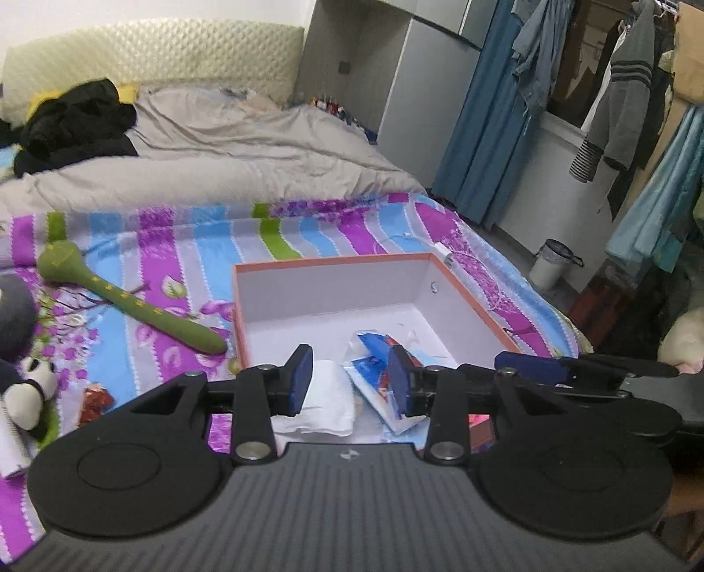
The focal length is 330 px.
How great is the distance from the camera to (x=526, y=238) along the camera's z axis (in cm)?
222.9

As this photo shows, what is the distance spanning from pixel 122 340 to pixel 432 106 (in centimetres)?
225.3

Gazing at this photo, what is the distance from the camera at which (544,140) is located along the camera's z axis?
6.219 ft

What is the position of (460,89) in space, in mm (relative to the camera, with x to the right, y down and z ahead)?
(796, -1368, 2045)

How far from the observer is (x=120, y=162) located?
0.65m

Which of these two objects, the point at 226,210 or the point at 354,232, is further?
the point at 354,232

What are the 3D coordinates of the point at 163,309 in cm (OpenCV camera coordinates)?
(-30.2, 5.3, 46.9)

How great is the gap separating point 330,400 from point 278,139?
2.784 feet

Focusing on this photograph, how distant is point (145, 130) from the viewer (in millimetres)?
823

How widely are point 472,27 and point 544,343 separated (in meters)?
2.17

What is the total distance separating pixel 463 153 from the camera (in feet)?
7.67

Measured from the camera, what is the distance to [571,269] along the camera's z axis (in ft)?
6.40

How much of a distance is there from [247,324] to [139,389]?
203 millimetres

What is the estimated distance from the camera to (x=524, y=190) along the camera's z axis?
2.15 meters

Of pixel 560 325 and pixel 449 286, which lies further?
pixel 560 325

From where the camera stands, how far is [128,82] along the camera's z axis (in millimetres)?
1232

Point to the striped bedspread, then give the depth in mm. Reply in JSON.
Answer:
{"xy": [185, 229], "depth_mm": 602}

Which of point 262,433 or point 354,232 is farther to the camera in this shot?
point 354,232
